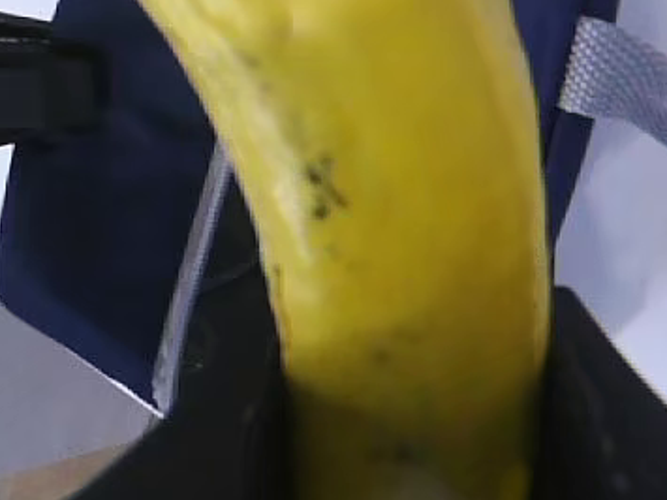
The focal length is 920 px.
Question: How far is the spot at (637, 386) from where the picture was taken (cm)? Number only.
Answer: 9.1

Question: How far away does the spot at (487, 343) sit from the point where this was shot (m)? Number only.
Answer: 0.090

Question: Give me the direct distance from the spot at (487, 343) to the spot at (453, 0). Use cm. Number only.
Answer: 3.3

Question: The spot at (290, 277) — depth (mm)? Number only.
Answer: 89

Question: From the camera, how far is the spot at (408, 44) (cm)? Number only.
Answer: 7.8

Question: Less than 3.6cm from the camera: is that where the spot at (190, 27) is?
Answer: no

